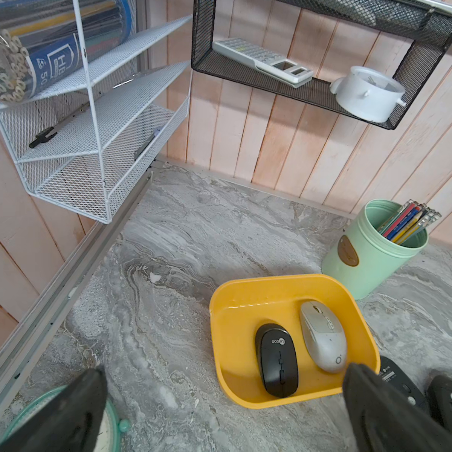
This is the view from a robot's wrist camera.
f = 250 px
For the white mouse at column 326, row 341 to be kept by the crop, which half of the frame should be trimmed off, left or right? -> left
Coming at the white mouse at column 326, row 341 from the side opposite the gripper: is that from the right or left in the image? -> right
A stop to keep the green cup at column 365, row 258 from being shoved away by the gripper should go on which side of the green cup at column 365, row 258, left or right, in the camera's view? -> right
